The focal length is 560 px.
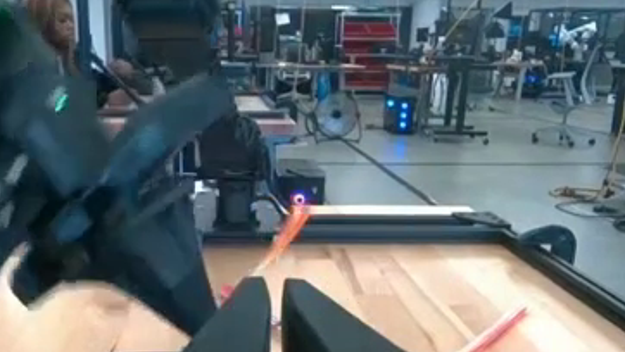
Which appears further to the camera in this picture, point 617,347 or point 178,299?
point 617,347

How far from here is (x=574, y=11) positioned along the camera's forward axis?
4770 millimetres

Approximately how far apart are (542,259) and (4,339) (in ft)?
1.985

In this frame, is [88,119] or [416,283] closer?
[88,119]

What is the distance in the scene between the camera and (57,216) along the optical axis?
24.4 centimetres

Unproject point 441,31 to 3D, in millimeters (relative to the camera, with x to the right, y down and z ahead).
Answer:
(956, -1101, 4606)

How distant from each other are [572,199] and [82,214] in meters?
3.747

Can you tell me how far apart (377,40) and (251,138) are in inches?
156.72

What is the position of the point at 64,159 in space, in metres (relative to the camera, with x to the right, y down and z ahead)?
(-0.114, -0.008, 0.244)

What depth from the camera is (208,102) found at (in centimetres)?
23.4

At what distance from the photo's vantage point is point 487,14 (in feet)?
15.292

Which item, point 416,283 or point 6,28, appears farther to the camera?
point 416,283

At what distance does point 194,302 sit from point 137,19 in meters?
0.313

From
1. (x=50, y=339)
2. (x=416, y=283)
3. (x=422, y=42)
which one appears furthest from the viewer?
(x=422, y=42)

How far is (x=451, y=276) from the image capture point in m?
0.677

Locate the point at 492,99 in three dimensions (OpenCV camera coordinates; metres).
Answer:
(1.456, -0.624, 4.985)

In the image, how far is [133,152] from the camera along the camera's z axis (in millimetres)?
219

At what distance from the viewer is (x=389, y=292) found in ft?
2.039

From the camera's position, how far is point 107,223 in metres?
0.244

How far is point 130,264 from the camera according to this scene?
0.254 m

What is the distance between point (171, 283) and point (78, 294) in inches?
13.49

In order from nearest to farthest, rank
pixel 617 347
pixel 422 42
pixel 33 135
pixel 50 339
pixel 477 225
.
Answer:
pixel 33 135
pixel 50 339
pixel 617 347
pixel 477 225
pixel 422 42

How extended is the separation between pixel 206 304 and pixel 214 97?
106 mm
